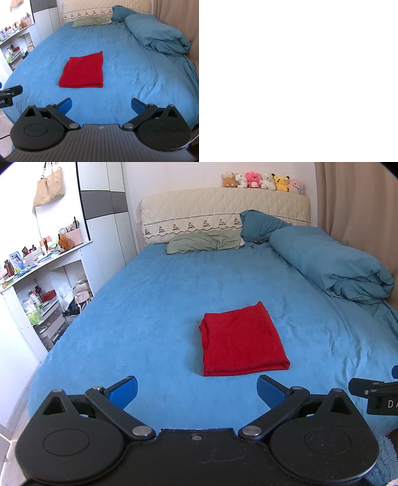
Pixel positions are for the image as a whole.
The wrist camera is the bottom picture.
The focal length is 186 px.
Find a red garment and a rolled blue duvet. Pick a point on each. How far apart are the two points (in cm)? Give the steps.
Red garment: at (242, 340), depth ≈ 52.6 cm
Rolled blue duvet: at (331, 267), depth ≈ 63.2 cm
Offset in the image plane ≈ 57.0 cm
Depth offset = 63.2 - 52.6 = 10.6 cm
Total distance = sqrt(offset in the image plane^2 + depth offset^2) = sqrt(57.0^2 + 10.6^2) = 58.0 cm
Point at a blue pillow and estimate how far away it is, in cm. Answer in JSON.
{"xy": [261, 224], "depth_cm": 142.3}
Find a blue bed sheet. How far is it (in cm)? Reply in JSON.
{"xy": [154, 316], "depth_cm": 68.2}
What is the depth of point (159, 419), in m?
0.375
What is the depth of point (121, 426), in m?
0.061
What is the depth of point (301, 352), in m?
0.479
